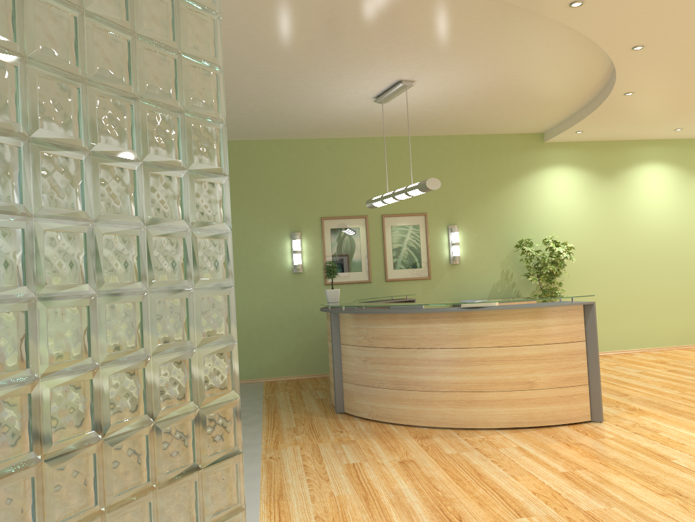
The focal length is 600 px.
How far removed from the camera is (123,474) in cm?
172

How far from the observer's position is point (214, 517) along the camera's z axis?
2030 mm

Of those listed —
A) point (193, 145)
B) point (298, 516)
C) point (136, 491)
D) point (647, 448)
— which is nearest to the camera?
point (136, 491)

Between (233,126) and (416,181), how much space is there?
2.85 metres

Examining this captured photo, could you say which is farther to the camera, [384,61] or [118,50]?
[384,61]

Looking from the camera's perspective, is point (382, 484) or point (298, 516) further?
point (382, 484)

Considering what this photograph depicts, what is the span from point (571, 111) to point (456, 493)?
19.9ft

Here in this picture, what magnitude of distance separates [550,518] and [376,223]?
5973 mm

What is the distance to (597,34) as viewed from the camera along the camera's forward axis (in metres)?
5.10

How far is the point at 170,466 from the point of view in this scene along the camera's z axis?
6.19 feet

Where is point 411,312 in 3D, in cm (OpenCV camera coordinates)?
(59, 47, 550)

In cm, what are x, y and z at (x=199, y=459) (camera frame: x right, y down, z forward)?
(-49, 66, 199)

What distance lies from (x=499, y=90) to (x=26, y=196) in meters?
6.40

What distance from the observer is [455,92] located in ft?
23.0

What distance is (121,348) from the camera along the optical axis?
1.74m

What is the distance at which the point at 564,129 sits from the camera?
868 cm

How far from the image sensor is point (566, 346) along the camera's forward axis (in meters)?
5.35

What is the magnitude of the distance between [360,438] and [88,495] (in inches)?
154

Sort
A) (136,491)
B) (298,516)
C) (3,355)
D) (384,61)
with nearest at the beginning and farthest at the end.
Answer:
(3,355)
(136,491)
(298,516)
(384,61)

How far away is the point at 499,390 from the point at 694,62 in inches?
150

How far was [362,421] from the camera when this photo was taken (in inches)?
234

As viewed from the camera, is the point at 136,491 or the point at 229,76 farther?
the point at 229,76

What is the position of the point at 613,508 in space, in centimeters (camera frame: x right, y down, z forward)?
(154, 142, 347)
